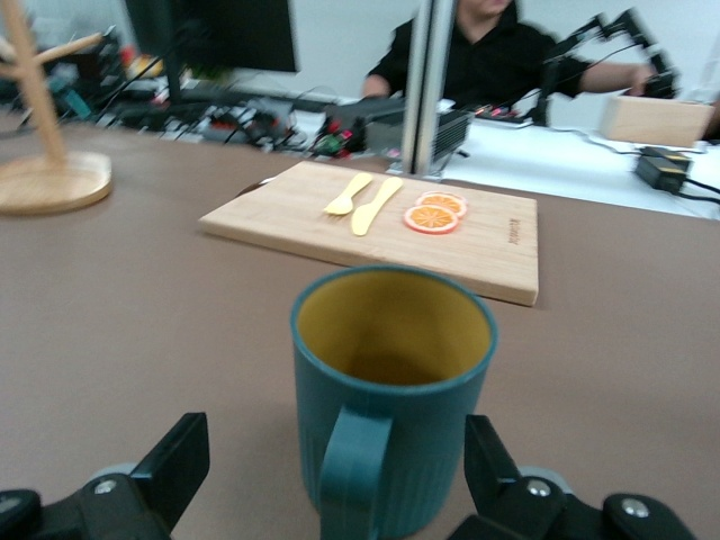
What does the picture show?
A teal mug with a yellow inside stands between the gripper's black jaws, in front of a wooden board with toy-like utensils and orange slices.
Give me the direct distance from the point at (522, 132) to the point at (114, 269). Use m.
0.980 meters
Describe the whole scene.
A teal mug sits on a brown table near the gripper, with a wooden board behind it holding a pale yellow fork, another yellow utensil and citrus slices. A wooden stand is at the left edge. In the background are a monitor, cables, a black robot arm and a person in a dark top at a white table.
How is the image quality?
Slightly soft and grainy, but clear enough
Between the point at (640, 428) and the point at (485, 268), which is further from where the shot was taken?
the point at (485, 268)
How far into the scene is the cup located at (394, 394), counting from the camera? Use m.
0.143 meters
What's the length of the vector from the point at (223, 432) to the cup located at (394, 394)? Use m.
0.134 meters
